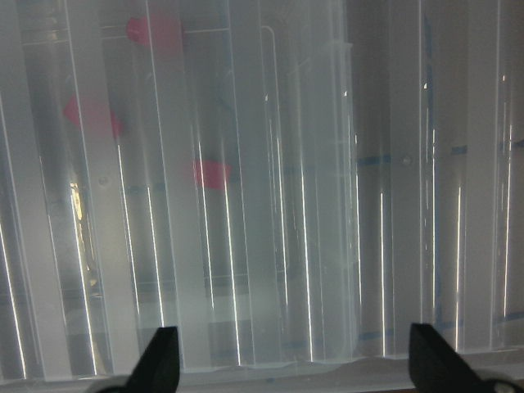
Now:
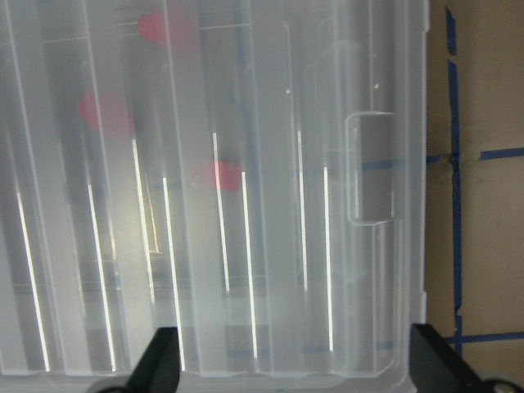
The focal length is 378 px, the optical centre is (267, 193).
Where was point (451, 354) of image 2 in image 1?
on the gripper
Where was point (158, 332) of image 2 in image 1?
on the gripper
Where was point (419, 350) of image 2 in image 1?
on the gripper
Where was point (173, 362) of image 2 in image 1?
on the gripper
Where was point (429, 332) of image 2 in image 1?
on the gripper
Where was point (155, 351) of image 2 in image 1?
on the gripper
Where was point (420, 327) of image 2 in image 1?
on the gripper
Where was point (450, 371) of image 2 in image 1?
on the gripper
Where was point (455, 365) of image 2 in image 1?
on the gripper
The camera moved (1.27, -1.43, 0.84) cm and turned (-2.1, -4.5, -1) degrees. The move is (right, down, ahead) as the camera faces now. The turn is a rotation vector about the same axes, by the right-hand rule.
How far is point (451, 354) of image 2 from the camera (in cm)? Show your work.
Same point in image 1: it moves with the camera, so can't triangulate
Estimated depth ≈ 12.0 cm
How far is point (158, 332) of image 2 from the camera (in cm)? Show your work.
Same point in image 1: it moves with the camera, so can't triangulate
Estimated depth ≈ 13.9 cm
